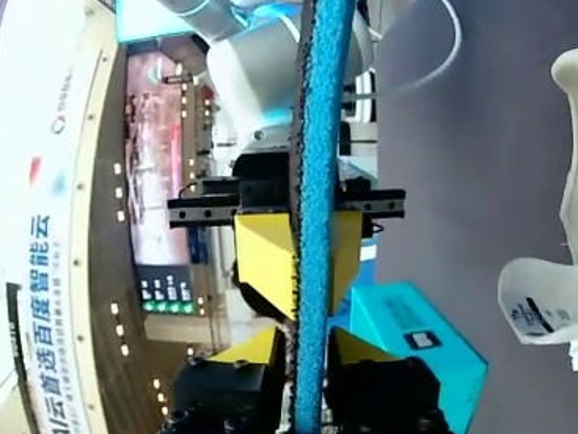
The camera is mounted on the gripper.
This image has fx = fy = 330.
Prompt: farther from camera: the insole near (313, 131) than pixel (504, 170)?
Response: No.

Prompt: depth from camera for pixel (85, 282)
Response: The depth is 525.9 cm.

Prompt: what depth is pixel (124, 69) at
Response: The depth is 565.0 cm.

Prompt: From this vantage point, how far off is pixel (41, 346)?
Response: It's 462.1 cm away.

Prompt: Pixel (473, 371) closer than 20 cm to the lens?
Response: No.

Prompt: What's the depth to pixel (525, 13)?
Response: About 26.5 cm.

